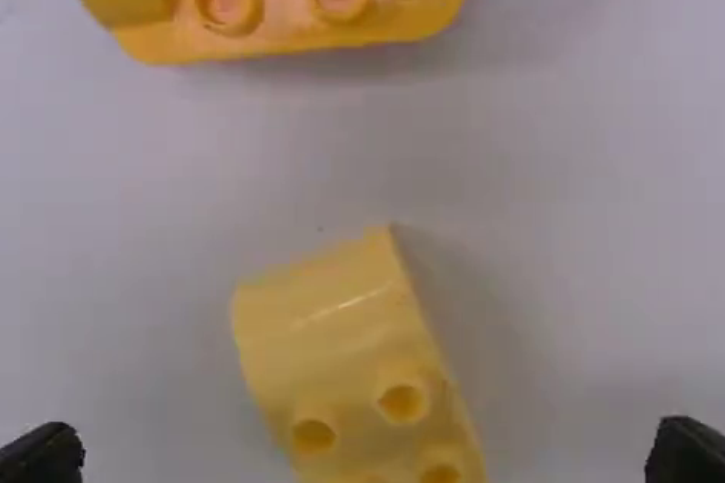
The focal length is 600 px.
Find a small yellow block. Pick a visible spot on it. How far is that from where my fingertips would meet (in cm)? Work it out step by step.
Where the fingertips would meet: at (369, 454), depth ≈ 9.5 cm
Small yellow block: at (364, 390), depth ≈ 9.7 cm
Ahead = object depth - fingertip depth = 9.7 - 9.5 = 0.2 cm
Right of the fingertips ≈ -0.1 cm
Down from the fingertips ≈ -1.0 cm
Total distance = √(ahead² + right² + down²) = √(0.2² + (-0.1)² + (-1.0)²) = 1.0 cm
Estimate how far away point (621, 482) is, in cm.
12.7
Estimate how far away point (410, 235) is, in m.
0.11
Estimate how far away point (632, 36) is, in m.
0.10
